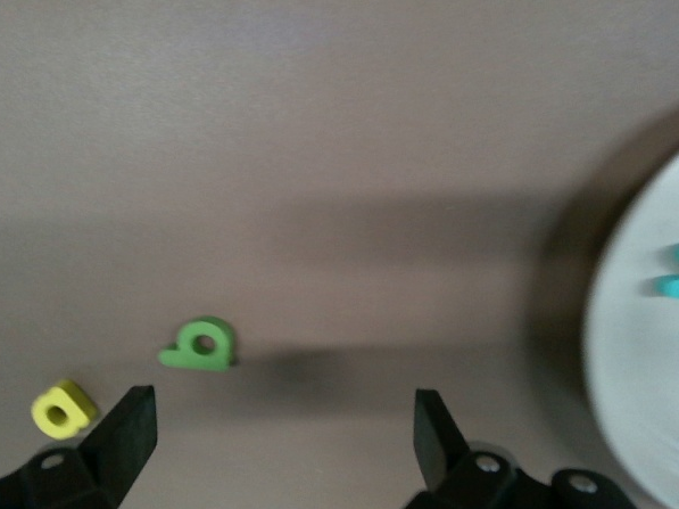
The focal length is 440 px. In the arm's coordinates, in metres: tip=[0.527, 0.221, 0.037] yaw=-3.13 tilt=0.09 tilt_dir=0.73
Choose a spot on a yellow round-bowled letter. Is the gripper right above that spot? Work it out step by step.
Yellow round-bowled letter: at (64, 409)
Spot straight below the gripper: (300, 350)
Error right in the picture ≈ -0.114 m
Error up in the picture ≈ -0.029 m
Picture right, in the arm's axes = (cos(yaw), sin(yaw)) = (cos(-3.13), sin(-3.13)) = (-1.000, -0.012)
Picture up, in the arm's axes = (-sin(yaw), cos(yaw)) = (0.012, -1.000)
Move = error right · picture right + error up · picture up = -0.114 · (-1.000, -0.012) + (-0.029) · (0.012, -1.000) = (0.114, 0.030) m
New position = tip + move = (0.527, 0.221) + (0.114, 0.030) = (0.641, 0.251) m
Length of the move = √(0.114² + 0.030²) = 0.118 m
Lined up (within 0.02 m)? 0.118 ≥ 0.02, so no
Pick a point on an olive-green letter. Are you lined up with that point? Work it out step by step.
Olive-green letter: at (203, 345)
Spot straight below the gripper: (300, 350)
Error right in the picture ≈ -0.046 m
Error up in the picture ≈ 0.003 m
Picture right, in the arm's axes = (cos(yaw), sin(yaw)) = (cos(-3.13), sin(-3.13)) = (-1.000, -0.012)
Picture up, in the arm's axes = (-sin(yaw), cos(yaw)) = (0.012, -1.000)
Move = error right · picture right + error up · picture up = -0.046 · (-1.000, -0.012) + 0.003 · (0.012, -1.000) = (0.046, -0.002) m
New position = tip + move = (0.527, 0.221) + (0.046, -0.002) = (0.573, 0.219) m
Length of the move = √(0.046² + (-0.002)²) = 0.046 m
Lined up (within 0.02 m)? 0.046 ≥ 0.02, so no
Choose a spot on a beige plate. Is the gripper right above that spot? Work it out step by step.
Beige plate: at (634, 396)
Spot straight below the gripper: (300, 350)
Error right in the picture ≈ 0.145 m
Error up in the picture ≈ -0.014 m
Picture right, in the arm's axes = (cos(yaw), sin(yaw)) = (cos(-3.13), sin(-3.13)) = (-1.000, -0.012)
Picture up, in the arm's axes = (-sin(yaw), cos(yaw)) = (0.012, -1.000)
Move = error right · picture right + error up · picture up = 0.145 · (-1.000, -0.012) + (-0.014) · (0.012, -1.000) = (-0.145, 0.012) m
New position = tip + move = (0.527, 0.221) + (-0.145, 0.012) = (0.382, 0.233) m
Length of the move = √((-0.145)² + 0.012²) = 0.145 m
Lined up (within 0.02 m)? 0.145 ≥ 0.02, so no
